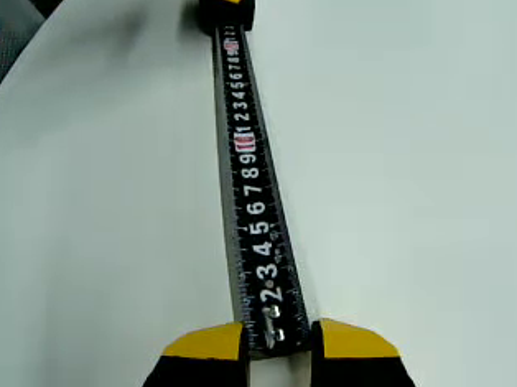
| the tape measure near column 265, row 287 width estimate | 1.0 in |
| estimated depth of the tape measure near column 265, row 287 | 4.8 in |
